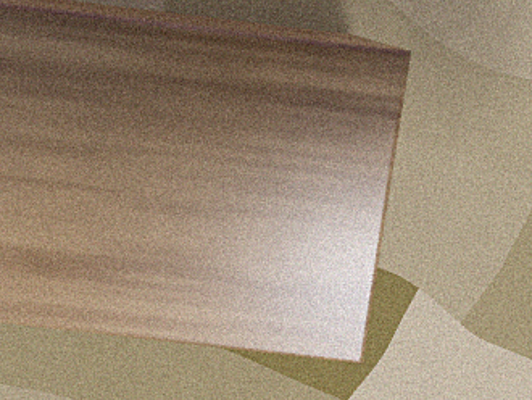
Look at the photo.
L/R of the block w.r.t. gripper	left
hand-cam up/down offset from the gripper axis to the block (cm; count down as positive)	-2.8
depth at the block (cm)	14.2
